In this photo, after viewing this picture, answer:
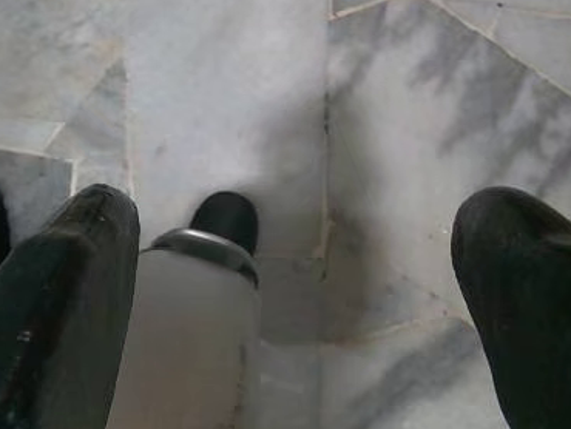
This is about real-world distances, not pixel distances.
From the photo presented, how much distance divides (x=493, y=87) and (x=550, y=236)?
23.42 inches

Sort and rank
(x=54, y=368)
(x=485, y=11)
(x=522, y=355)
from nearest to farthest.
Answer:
(x=54, y=368) < (x=522, y=355) < (x=485, y=11)

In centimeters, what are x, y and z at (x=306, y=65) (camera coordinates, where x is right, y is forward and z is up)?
(2.0, 63.3, 15.3)

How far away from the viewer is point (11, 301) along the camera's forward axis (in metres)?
0.064

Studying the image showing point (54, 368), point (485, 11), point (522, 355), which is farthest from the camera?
point (485, 11)

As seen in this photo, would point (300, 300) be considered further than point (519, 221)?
Yes

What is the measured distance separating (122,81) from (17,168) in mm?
150

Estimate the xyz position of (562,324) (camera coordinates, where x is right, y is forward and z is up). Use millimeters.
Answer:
(31, 72, -12)

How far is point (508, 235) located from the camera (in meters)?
0.086

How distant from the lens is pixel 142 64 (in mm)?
636

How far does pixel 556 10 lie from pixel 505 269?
0.631 m

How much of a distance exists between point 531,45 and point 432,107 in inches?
4.52

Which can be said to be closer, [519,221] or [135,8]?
[519,221]

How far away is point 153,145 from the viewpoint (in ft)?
2.109

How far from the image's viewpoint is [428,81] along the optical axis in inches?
24.94

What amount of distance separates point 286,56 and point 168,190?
0.606 feet

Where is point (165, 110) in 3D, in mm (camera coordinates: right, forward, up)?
(-126, 640, 110)

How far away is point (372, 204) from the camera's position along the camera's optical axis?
2.109ft

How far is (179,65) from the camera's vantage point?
635 mm

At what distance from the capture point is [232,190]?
0.644m

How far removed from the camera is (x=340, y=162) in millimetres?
640

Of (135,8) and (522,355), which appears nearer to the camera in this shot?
(522,355)
